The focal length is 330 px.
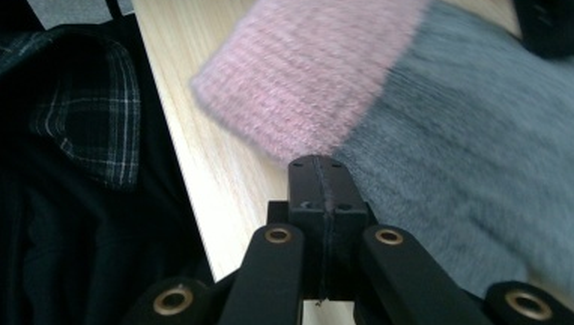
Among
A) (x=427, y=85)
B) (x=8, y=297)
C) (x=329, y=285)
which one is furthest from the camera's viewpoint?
(x=8, y=297)

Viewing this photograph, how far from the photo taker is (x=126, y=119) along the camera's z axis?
0.764ft

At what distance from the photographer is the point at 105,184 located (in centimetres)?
22.2

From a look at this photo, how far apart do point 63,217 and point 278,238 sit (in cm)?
18.8

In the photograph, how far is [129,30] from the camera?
10.43 inches

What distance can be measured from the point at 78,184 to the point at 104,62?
9.4 centimetres

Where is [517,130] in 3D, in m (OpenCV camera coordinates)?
(0.088, -0.012, 0.125)

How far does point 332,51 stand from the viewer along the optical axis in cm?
15.0

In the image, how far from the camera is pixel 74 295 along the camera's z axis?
7.50 inches

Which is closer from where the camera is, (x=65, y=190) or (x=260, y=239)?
(x=260, y=239)

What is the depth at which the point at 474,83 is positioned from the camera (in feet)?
0.441

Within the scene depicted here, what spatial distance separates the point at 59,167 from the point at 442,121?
0.227 meters

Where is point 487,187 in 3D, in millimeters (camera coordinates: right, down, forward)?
(72, 9, 119)

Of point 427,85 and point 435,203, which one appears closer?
point 435,203

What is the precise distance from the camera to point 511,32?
14.1cm

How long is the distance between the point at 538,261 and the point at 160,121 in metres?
0.232

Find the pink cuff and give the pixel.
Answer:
(317, 60)

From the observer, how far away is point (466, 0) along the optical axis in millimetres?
151
